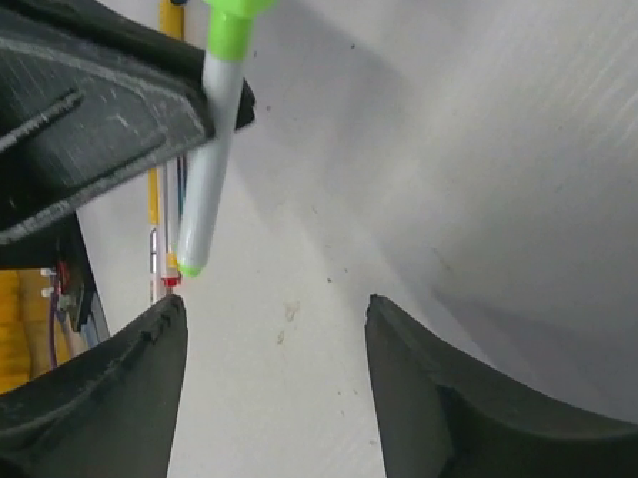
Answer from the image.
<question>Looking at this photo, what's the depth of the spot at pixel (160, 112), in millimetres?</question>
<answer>123</answer>
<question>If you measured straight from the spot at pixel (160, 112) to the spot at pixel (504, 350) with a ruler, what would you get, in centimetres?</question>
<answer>9.8</answer>
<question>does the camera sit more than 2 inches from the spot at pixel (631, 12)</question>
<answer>Yes</answer>
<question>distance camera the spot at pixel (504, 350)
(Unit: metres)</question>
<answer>0.136</answer>
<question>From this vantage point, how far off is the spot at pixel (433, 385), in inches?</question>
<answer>3.4</answer>
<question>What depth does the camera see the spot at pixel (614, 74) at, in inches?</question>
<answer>4.5</answer>
